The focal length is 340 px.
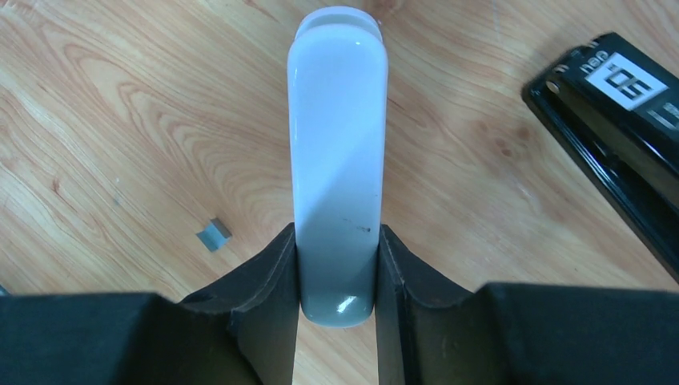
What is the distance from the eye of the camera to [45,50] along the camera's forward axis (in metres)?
0.207

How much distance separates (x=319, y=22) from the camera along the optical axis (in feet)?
0.312

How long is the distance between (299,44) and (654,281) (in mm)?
191

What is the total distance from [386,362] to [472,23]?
0.151 m

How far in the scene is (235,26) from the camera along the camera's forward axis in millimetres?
183

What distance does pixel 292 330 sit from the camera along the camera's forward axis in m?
0.116

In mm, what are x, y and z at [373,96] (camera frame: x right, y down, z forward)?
(10, -25, 93)

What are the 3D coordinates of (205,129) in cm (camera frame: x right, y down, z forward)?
(-7.4, -3.4, 19.3)

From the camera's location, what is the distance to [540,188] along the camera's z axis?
164 mm

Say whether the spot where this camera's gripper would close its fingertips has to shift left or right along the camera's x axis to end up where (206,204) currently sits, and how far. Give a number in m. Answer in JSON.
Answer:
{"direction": "left", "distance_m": 0.069}

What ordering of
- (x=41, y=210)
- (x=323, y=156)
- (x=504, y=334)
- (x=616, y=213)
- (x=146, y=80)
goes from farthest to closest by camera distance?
(x=41, y=210) > (x=146, y=80) > (x=616, y=213) > (x=323, y=156) > (x=504, y=334)

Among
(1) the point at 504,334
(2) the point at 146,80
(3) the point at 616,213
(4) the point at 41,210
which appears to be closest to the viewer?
(1) the point at 504,334

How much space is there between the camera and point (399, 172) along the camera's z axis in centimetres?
17.6

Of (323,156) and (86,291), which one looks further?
(86,291)

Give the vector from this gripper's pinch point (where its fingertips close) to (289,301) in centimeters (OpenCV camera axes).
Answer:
(-0.9, 1.8, -3.9)

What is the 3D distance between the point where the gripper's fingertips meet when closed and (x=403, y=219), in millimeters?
50

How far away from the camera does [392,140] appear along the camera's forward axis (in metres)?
0.174

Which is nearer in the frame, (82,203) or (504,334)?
(504,334)

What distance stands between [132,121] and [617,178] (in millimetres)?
251

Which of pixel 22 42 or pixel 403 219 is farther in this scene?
pixel 22 42

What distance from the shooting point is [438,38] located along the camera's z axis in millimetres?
165

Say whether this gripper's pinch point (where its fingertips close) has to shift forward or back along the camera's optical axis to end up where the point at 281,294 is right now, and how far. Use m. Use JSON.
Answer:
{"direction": "back", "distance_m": 0.054}

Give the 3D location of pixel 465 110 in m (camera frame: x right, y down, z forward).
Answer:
(0.063, -0.039, 0.166)

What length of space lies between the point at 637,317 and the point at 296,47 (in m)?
0.085

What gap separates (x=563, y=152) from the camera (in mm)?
160

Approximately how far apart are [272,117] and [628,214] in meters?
0.176

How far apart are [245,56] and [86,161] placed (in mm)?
122
